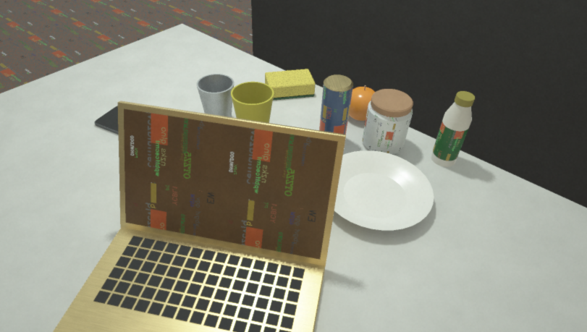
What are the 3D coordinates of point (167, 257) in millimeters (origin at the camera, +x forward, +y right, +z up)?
(612, -182, -131)

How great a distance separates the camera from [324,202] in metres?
0.58

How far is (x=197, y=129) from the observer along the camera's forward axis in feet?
1.91

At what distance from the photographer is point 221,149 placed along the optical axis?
0.58 metres

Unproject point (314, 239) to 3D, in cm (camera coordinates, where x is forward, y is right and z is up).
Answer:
(60.1, 2.9, -10.4)

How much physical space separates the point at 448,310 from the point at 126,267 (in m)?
0.45

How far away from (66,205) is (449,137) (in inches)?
26.02

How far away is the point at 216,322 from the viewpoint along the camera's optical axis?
54.1 centimetres

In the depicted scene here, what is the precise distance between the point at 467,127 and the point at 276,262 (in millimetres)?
407

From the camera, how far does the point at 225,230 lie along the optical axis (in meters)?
0.62

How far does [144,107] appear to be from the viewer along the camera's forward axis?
584 millimetres

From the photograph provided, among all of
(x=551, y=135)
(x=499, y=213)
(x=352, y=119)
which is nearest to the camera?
(x=499, y=213)

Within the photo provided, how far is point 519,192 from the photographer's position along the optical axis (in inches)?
29.72

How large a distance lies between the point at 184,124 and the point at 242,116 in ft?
0.74

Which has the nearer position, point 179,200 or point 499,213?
point 179,200

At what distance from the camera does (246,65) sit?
1056 mm
